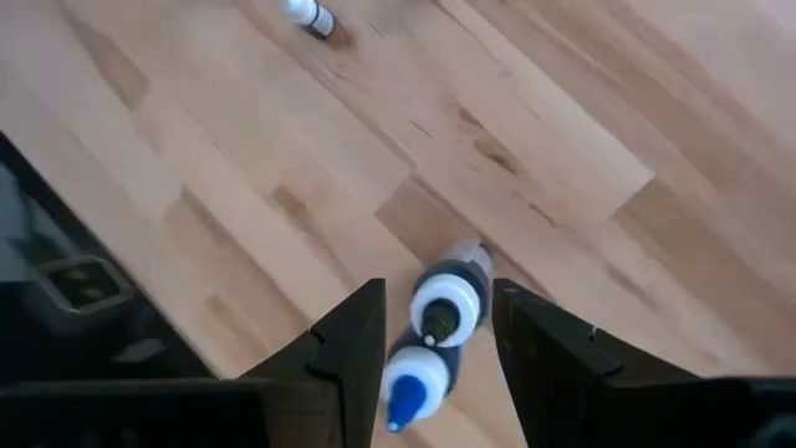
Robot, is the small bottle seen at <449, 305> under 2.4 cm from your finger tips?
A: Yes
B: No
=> B
